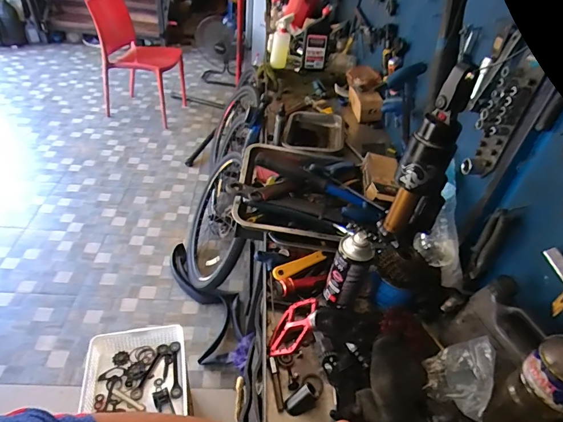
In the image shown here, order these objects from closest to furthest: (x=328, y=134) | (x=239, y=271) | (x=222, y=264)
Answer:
(x=328, y=134), (x=222, y=264), (x=239, y=271)

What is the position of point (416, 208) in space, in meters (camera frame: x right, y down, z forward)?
(0.191, -0.004, 0.543)

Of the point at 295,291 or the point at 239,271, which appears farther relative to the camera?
the point at 239,271

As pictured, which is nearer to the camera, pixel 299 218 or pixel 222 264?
pixel 299 218

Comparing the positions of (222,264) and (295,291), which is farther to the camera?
(222,264)

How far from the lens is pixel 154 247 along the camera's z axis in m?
1.996

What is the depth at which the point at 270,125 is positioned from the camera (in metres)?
1.370

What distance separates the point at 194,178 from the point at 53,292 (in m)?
1.078

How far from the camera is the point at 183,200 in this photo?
7.421ft

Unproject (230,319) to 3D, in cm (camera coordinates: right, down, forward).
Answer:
(-22.6, 48.4, 170.7)

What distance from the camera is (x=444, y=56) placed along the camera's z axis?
1.653 feet

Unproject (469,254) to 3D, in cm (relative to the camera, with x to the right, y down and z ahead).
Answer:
(38.2, 8.8, 77.7)

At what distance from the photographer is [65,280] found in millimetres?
1796

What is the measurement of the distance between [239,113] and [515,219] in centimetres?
188.8

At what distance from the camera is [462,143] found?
0.806 m

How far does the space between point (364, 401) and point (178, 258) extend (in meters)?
1.467

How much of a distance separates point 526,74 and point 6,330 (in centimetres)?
191.3

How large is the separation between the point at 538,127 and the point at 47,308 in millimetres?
1853

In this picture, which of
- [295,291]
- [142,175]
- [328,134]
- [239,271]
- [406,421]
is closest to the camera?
[406,421]

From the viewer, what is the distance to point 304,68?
1743 mm

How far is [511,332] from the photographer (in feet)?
1.894

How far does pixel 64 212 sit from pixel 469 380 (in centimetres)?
214.0

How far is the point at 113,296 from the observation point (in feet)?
5.715
